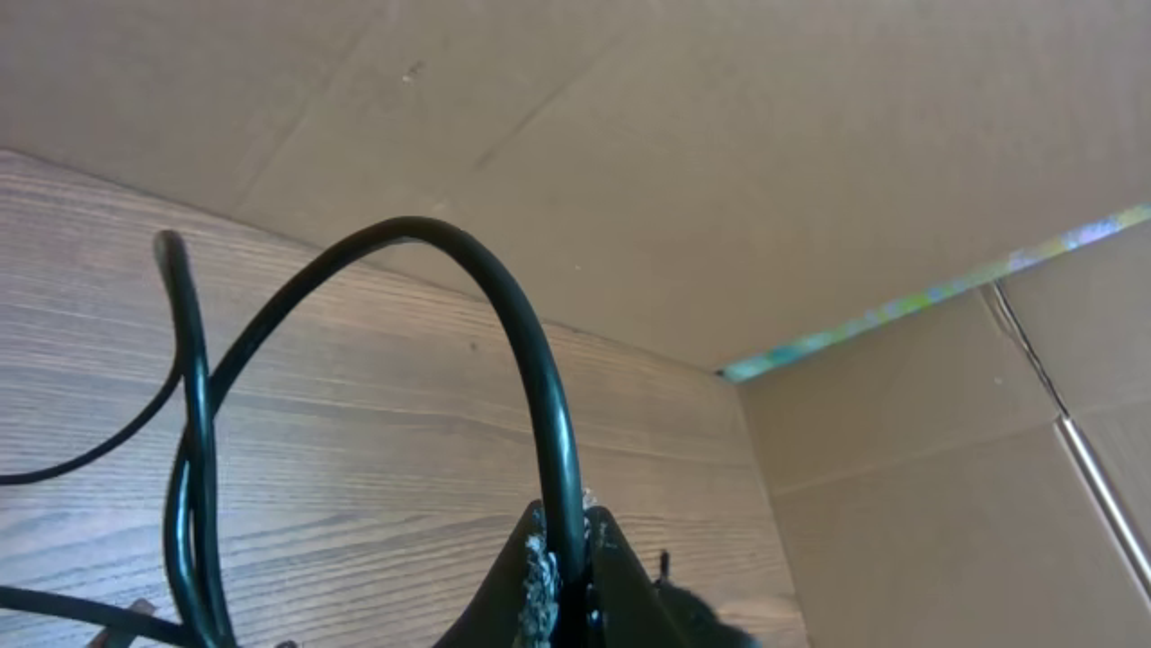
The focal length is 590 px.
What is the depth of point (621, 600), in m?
0.063
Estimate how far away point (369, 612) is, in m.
0.468
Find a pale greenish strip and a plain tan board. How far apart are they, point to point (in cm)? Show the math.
Pale greenish strip: pixel (1026, 258), depth ≈ 83.9 cm
Plain tan board: pixel (954, 551), depth ≈ 82.3 cm
Offset in the image plane ≈ 43.4 cm
Depth offset = 83.9 - 82.3 = 1.6 cm
Distance = √(offset in the image plane² + depth offset²) = √(43.4² + 1.6²) = 43.4 cm
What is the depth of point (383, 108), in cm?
45.5
